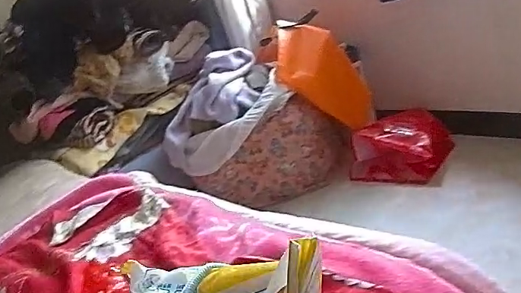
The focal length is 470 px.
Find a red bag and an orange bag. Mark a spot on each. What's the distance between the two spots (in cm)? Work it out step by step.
Red bag: at (399, 146), depth: about 153.2 cm
Orange bag: at (323, 74), depth: about 157.3 cm
Difference in the image plane: about 36.1 cm
Depth difference = 157.3 - 153.2 = 4.1 cm
Total distance = sqrt(difference in the image plane^2 + depth difference^2) = sqrt(36.1^2 + 4.1^2) = 36.3 cm
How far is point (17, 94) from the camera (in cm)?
157.1
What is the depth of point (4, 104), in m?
1.634
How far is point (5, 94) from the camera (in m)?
1.611
